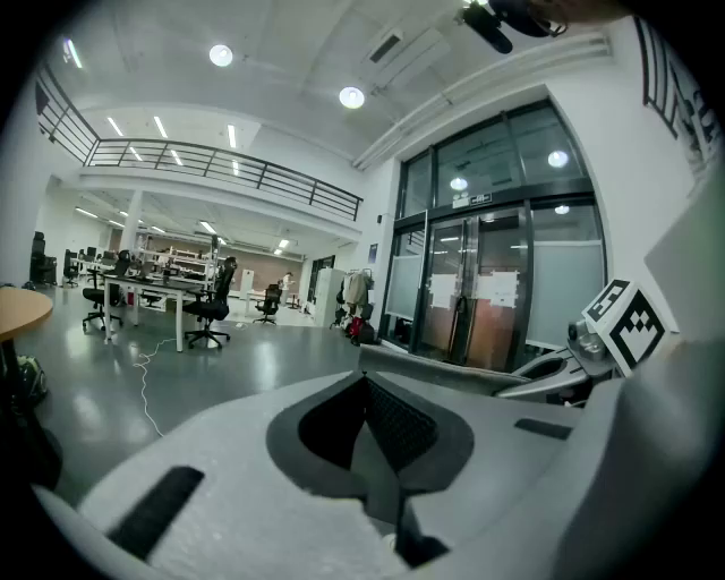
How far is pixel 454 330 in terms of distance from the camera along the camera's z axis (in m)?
2.353

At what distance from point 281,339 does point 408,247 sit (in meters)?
3.057

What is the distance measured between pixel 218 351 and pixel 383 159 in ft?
17.775

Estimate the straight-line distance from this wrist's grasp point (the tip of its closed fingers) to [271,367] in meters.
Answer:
2.096

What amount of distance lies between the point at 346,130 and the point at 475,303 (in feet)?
16.530

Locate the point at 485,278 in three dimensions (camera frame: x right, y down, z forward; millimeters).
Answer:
(1711, -151, 2075)

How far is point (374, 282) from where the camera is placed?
3.606 meters

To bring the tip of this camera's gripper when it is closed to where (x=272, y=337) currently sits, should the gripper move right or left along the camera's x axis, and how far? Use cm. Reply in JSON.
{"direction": "left", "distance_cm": 159.0}

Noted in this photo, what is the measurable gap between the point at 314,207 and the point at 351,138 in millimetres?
2402

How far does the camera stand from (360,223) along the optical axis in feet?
14.567

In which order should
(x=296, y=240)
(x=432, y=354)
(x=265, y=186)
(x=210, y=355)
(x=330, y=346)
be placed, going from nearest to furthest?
(x=210, y=355)
(x=432, y=354)
(x=330, y=346)
(x=265, y=186)
(x=296, y=240)

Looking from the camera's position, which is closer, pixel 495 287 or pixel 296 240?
pixel 495 287

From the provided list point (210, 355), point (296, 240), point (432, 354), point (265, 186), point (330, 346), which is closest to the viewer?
point (210, 355)

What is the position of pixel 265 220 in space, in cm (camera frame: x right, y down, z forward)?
(-230.4, -164.2, 360.5)

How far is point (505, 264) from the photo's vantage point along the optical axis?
185.7 centimetres

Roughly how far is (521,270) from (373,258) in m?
2.780

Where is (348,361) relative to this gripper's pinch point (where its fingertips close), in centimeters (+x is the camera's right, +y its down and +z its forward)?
(-20.9, 100.4, 224.2)

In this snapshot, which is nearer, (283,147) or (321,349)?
(321,349)

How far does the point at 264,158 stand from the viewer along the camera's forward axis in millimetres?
3201

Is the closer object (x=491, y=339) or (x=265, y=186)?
(x=491, y=339)

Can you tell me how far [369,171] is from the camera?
14.771ft

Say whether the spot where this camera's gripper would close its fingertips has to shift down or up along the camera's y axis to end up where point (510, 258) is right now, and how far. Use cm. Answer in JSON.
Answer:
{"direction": "up", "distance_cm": 44.9}

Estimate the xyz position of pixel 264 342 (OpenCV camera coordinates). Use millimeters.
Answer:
(-1534, 846, 2408)

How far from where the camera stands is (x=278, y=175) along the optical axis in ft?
10.929

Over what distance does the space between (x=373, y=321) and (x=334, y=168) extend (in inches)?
166.70

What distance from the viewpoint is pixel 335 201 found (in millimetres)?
4222

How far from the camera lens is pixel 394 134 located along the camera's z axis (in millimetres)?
3179
